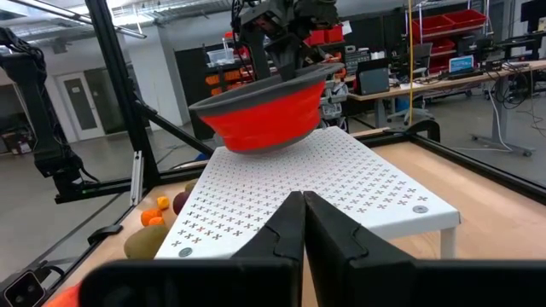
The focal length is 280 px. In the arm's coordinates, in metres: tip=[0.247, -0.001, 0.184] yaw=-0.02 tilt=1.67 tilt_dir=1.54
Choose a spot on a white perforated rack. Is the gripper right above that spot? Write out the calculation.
White perforated rack: pixel (328, 165)
Spot straight below the gripper: below the picture
Offset right in the picture ≈ 0.040 m
Offset up in the picture ≈ 0.201 m
Picture right, in the arm's axes = (cos(yaw), sin(yaw)) = (cos(-0.02), sin(-0.02)) = (1.000, -0.020)
Picture up, in the arm's axes = (-sin(yaw), cos(yaw)) = (0.020, 1.000)
Move = offset right × picture right + offset up × picture up = 0.040 × (1.000, -0.020) + 0.201 × (0.020, 1.000) = (0.044, 0.200) m
New position = tip + move = (0.247, -0.001) + (0.044, 0.200) = (0.291, 0.199) m
Length of the move = √(0.044² + 0.200²) = 0.205 m
Lined up (within 0.02 m)? 0.205 ≥ 0.02, so no
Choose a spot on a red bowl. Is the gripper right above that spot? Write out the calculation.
Red bowl: pixel (262, 115)
Spot straight below the gripper: below the picture
Offset right in the picture ≈ -0.024 m
Offset up in the picture ≈ 0.210 m
Picture right, in the arm's axes = (cos(yaw), sin(yaw)) = (cos(-0.02), sin(-0.02)) = (1.000, -0.020)
Picture up, in the arm's axes = (-sin(yaw), cos(yaw)) = (0.020, 1.000)
Move = offset right × picture right + offset up × picture up = -0.024 × (1.000, -0.020) + 0.210 × (0.020, 1.000) = (-0.020, 0.210) m
New position = tip + move = (0.247, -0.001) + (-0.020, 0.210) = (0.227, 0.209) m
Length of the move = √((-0.020)² + 0.210²) = 0.211 m
Lined up (within 0.02 m)? 0.211 ≥ 0.02, so no
